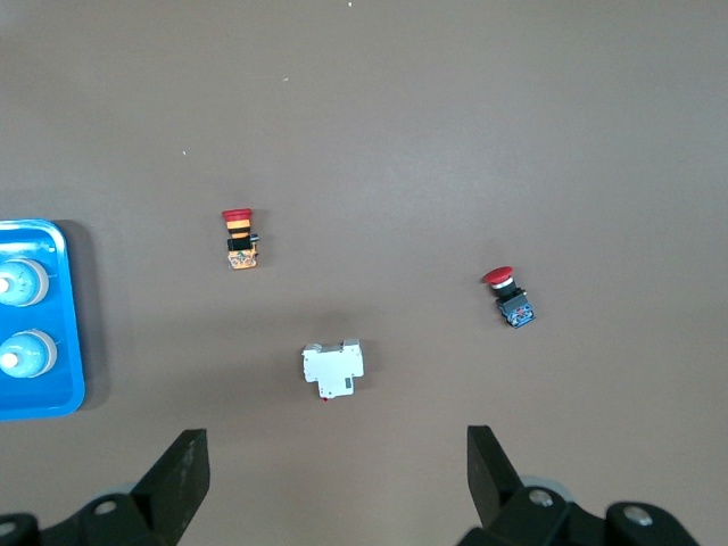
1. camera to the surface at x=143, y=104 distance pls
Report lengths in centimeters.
57.8
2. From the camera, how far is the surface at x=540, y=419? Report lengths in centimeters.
62.3
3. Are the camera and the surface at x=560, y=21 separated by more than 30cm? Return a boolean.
true
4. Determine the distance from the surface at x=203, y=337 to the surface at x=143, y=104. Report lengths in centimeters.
32.1
